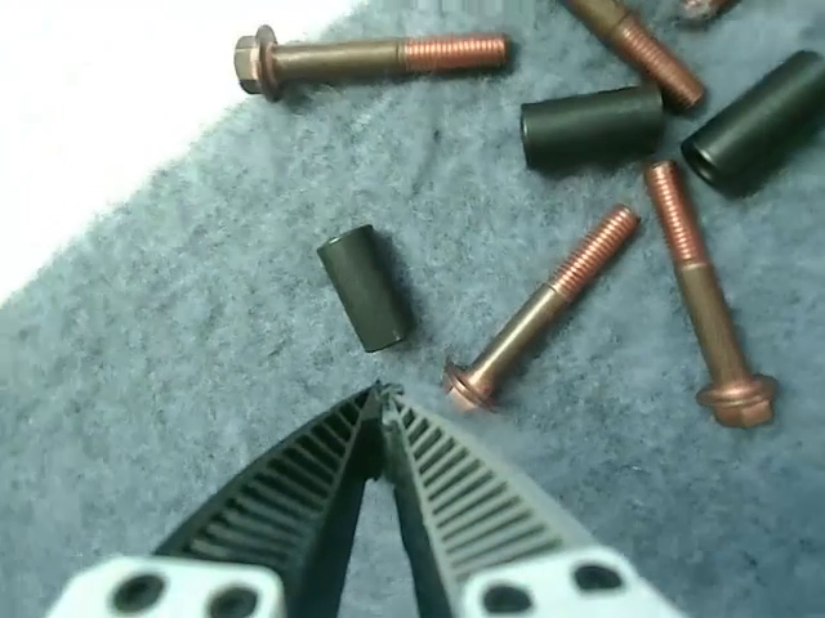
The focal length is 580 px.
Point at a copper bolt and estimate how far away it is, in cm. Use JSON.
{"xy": [471, 385], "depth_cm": 16.4}
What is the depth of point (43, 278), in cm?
20.0
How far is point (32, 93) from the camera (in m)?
0.189
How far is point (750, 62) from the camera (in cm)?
15.1
